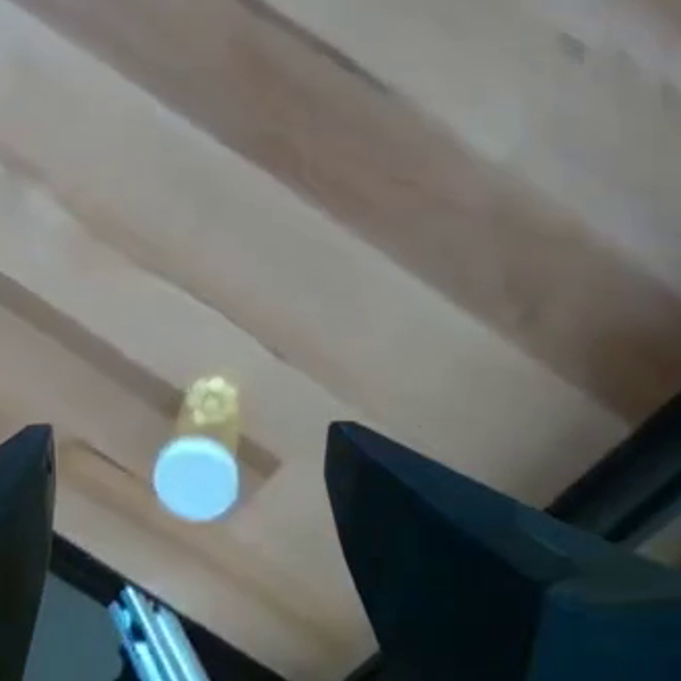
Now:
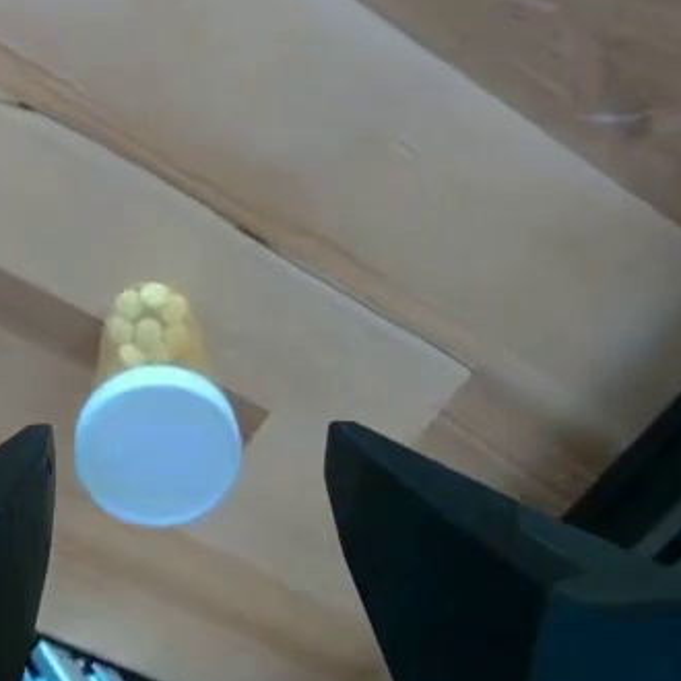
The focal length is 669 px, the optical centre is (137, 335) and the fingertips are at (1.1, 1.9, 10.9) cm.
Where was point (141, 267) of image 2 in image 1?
[210, 364]
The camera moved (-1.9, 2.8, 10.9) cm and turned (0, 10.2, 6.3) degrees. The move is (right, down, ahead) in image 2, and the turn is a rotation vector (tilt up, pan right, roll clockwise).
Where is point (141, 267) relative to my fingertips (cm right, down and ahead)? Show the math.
Same point in image 1: (210, 364)
Lens distortion: small
Without the rotation = (210, 364) rotated by (0, -10.2, -6.3) degrees = (94, 362)
Parallax in y = 362 - 267 = 95 px
Pixels from centre = 362 - 335 = 27 px
Depth = (focal length * move down - pixels from centre * move ahead) / parallax = (669 * 2.8 - 27 * 10.9) / 95 = (1873.2 - 294.3) / 95 = 1578.9 / 95 = 16.6 cm
Right of the camera = (x - centre x) * depth / focal length = (141 - 137) * 16.6 / 669 = 0.1 cm
Down from the camera = (y - centre y) * depth / focal length = (267 - 335) * 16.6 / 669 = -1.7 cm
Offset = (right, down, depth) - fingertips = (0.1, -1.7, 16.6) - (1.1, 1.9, 10.9) = (-1.0, -3.6, 5.7) cm
Between the fingers? no
